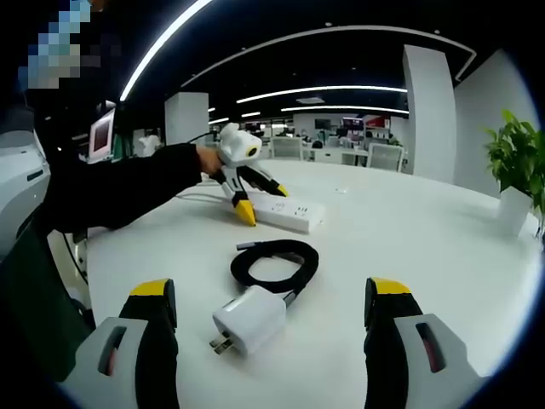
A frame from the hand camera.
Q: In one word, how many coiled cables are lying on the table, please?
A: One
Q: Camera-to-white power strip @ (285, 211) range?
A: 32.9 cm
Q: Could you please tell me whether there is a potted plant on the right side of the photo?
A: Yes, there is.
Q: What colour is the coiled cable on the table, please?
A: The coiled cable is black.
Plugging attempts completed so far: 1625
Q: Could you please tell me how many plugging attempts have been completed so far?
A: 1625 attempts
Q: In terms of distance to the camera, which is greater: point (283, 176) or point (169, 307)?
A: point (283, 176)
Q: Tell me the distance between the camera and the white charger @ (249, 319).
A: 10.9 cm
